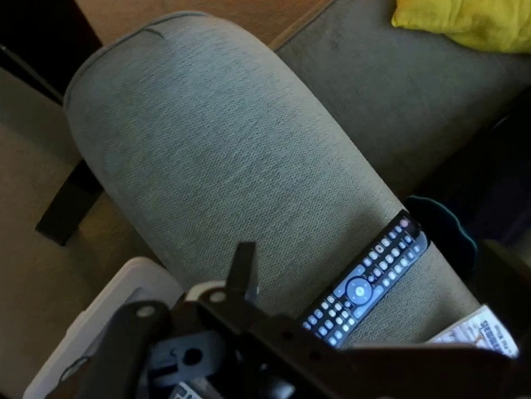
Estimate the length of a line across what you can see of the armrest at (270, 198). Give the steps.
Real size ≈ 26.8 cm
Endpoints: (174, 276), (347, 136)
Size in the image = √((347 − 174)² + (276 − 136)²) = 223 px
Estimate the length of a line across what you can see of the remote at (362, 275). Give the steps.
Real size ≈ 4.7 cm
Endpoints: (349, 263), (383, 296)
Size in the image = √((383 − 349)² + (296 − 263)²) = 47 px
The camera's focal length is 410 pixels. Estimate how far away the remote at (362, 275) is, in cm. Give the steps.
Depth = focal length × real size / size in the image = 410 × 4.7 / 47 = 41.0 cm
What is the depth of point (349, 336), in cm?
41.9
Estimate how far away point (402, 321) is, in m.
0.432
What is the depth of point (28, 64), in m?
0.502
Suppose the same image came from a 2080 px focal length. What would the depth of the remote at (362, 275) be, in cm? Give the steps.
Depth = focal length × real size / size in the image = 2080 × 4.7 / 47 = 208.0 cm
